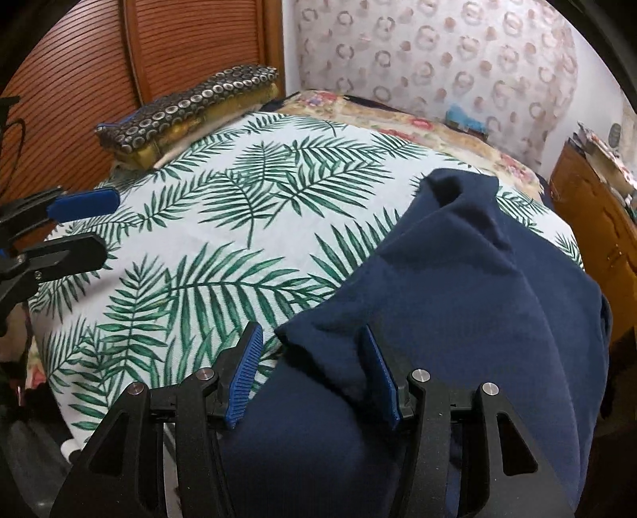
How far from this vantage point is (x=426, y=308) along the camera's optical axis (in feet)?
0.424

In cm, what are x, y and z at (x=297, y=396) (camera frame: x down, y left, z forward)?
(6.5, 0.7, 10.8)

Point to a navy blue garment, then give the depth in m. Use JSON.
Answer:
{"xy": [458, 298], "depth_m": 0.130}

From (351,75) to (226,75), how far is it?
5.989 feet

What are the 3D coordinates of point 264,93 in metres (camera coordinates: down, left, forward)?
(-0.310, 0.086, 0.360)

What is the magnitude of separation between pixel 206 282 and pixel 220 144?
233 millimetres

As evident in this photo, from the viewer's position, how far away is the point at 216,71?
0.759 meters

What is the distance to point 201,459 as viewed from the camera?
0.135 feet

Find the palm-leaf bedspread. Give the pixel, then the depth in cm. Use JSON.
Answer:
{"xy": [223, 239], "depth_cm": 18.6}

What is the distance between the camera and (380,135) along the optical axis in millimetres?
299

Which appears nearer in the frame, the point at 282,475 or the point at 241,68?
the point at 282,475

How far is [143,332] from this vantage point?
0.447 feet

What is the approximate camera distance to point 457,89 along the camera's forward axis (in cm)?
123.0

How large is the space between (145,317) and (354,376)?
0.144 m

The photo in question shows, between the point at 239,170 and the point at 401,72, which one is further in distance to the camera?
the point at 401,72

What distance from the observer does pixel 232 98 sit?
0.307m

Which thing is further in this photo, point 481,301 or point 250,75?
point 250,75

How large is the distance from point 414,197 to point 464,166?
5.05 inches

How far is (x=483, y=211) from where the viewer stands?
0.476 ft
